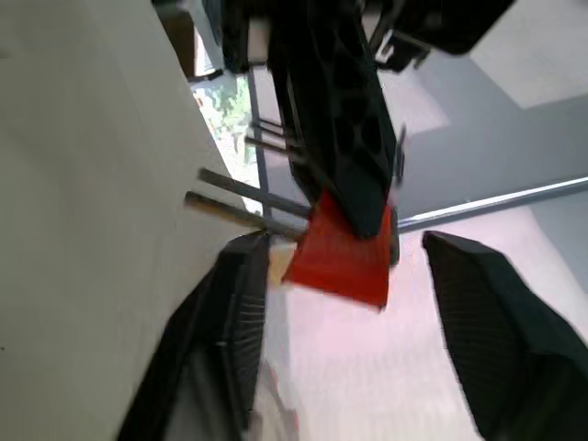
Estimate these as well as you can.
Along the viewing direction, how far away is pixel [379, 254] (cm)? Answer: 10.0 cm
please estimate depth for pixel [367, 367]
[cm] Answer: 74.8 cm
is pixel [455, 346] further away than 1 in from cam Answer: yes
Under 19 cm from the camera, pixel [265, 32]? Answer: yes
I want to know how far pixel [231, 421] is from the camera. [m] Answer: 0.069 m
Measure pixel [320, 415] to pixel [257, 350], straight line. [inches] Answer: 28.7 in
